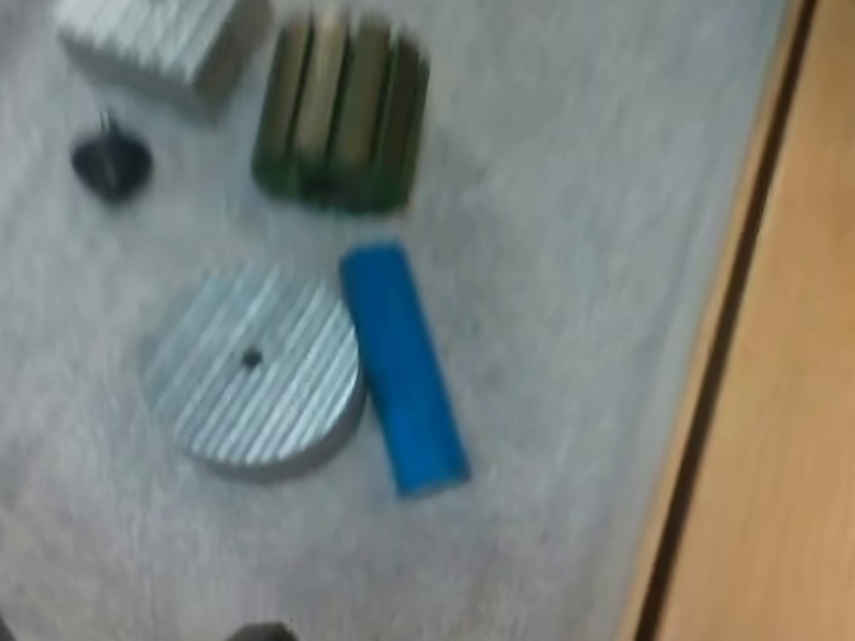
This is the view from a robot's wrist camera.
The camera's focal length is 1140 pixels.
Which side of the frame should the arm head for if it wants to avoid the round ribbed grey disc: left or right?
(a) right
(b) left
a
Which way should the round ribbed grey disc be pushed to move it toward the middle of the photo, left or right?
(a) right
(b) left
a
